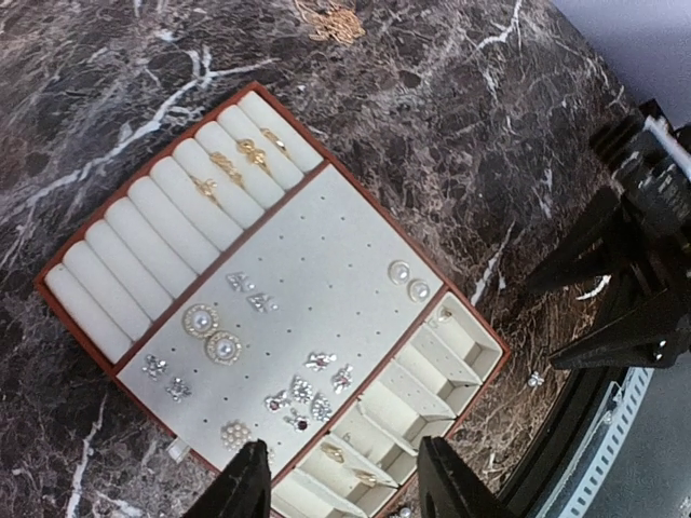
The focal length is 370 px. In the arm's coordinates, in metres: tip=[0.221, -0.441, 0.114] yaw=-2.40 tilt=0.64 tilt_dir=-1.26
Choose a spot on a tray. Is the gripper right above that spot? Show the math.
Tray: pixel (324, 255)
Where the gripper would land: (296, 402)
Error right in the picture ~ 0.015 m
Error up in the picture ~ 0.069 m
Picture right, in the arm's axes = (cos(yaw), sin(yaw)) = (cos(-2.40), sin(-2.40)) = (-0.737, -0.675)
Picture up, in the arm's axes = (-sin(yaw), cos(yaw)) = (0.675, -0.737)
Move = error right * picture right + error up * picture up = 0.015 * (-0.737, -0.675) + 0.069 * (0.675, -0.737) = (0.036, -0.061) m
Target = tip + move = (0.221, -0.441) + (0.036, -0.061) = (0.257, -0.502) m
Distance to move = sqrt(0.036**2 + (-0.061)**2) = 0.071 m
Lined up (within 0.02 m)? 0.071 >= 0.02, so no
